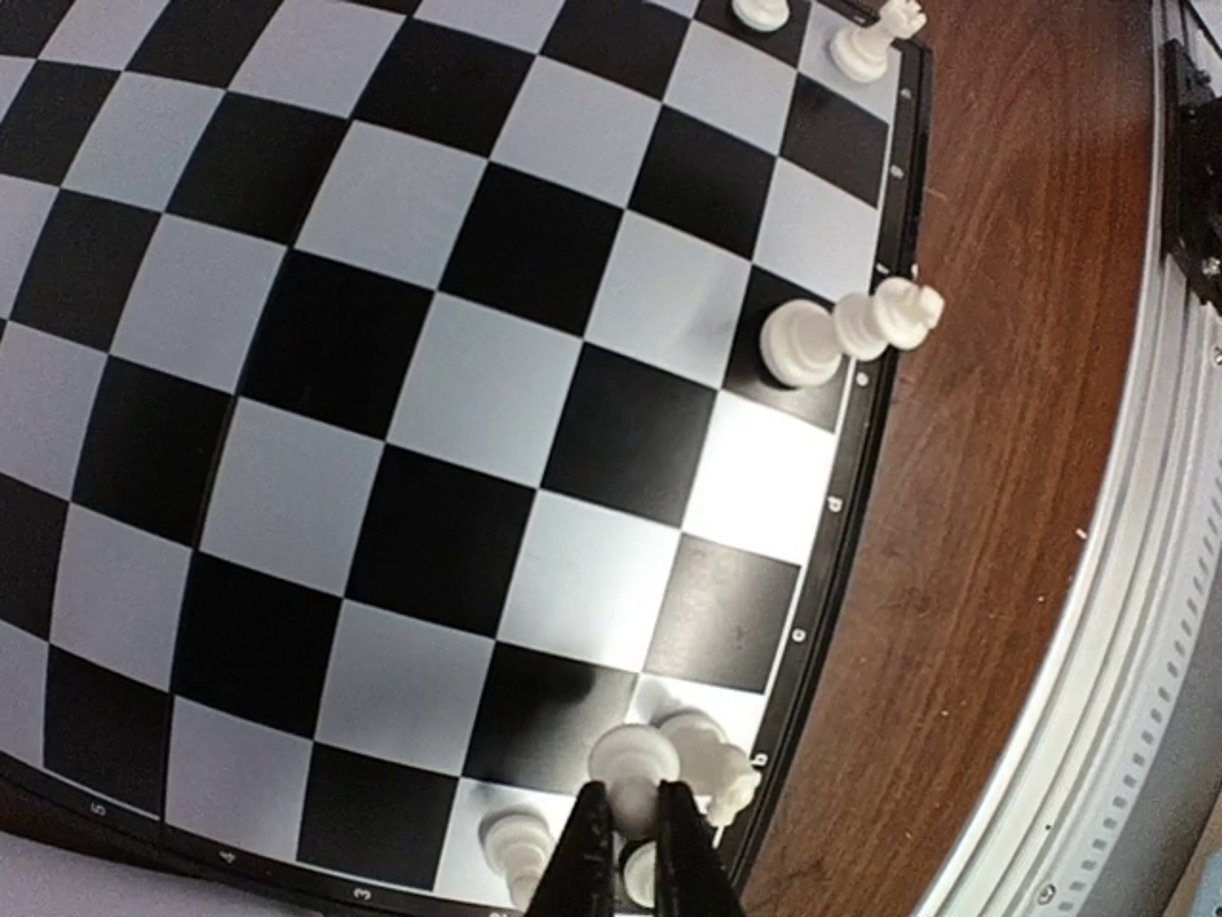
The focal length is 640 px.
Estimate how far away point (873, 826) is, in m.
0.172
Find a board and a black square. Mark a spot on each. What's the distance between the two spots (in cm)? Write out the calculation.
Board: at (413, 478), depth: about 12.0 cm
Black square: at (443, 530), depth: about 12.1 cm
Offset in the image plane: about 1.2 cm
Depth offset = 12.1 - 12.0 = 0.1 cm
Distance = sqrt(offset in the image plane^2 + depth offset^2) = sqrt(1.2^2 + 0.1^2) = 1.2 cm
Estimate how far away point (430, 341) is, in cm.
12.0
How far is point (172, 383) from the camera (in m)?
0.105
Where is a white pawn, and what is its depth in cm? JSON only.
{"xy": [718, 772], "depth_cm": 11.1}
